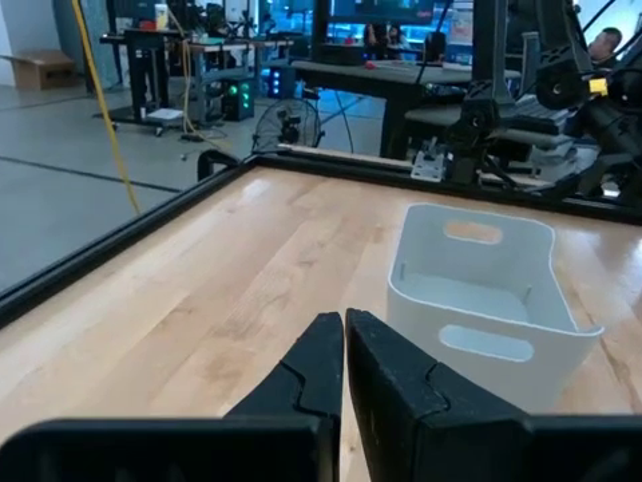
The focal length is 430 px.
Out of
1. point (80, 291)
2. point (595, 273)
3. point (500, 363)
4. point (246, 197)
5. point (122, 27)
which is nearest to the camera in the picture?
point (500, 363)

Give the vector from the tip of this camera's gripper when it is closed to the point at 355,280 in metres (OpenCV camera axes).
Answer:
(0.031, 0.022, 0.358)

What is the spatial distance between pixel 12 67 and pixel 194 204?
582.1 cm

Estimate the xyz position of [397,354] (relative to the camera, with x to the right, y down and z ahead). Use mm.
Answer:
(14, 21, 79)

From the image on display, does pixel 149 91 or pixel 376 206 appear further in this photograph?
pixel 149 91

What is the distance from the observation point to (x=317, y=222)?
59.5 cm

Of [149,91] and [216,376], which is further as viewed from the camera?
[149,91]

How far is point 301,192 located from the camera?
2.272 ft

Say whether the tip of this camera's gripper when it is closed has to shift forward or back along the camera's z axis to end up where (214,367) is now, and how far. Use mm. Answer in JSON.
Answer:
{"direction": "forward", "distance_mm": 223}

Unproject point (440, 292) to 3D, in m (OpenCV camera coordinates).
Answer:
(0.124, 0.054, 0.457)

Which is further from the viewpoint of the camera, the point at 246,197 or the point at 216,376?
the point at 246,197

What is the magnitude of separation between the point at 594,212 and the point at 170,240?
641 millimetres

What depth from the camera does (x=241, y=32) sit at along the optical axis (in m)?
4.315

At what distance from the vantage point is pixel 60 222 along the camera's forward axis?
2249mm

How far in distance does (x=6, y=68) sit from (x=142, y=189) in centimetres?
379.5

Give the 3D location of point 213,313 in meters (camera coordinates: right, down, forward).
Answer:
(-0.099, 0.067, 0.392)

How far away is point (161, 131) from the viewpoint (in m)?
3.991

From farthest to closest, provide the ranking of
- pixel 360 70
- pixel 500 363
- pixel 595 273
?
pixel 360 70, pixel 595 273, pixel 500 363

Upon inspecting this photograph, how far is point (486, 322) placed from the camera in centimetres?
27.9

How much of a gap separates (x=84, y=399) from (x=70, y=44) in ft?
20.370

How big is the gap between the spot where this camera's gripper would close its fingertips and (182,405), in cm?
23.2

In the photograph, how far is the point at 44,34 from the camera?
502.6 cm

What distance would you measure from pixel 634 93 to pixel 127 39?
3.916m

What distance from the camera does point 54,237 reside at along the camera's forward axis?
2094 mm

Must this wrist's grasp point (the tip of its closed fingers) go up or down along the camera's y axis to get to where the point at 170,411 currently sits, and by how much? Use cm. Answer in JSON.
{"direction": "down", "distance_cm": 9.7}

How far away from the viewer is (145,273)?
0.442 meters

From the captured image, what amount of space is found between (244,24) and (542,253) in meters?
4.419
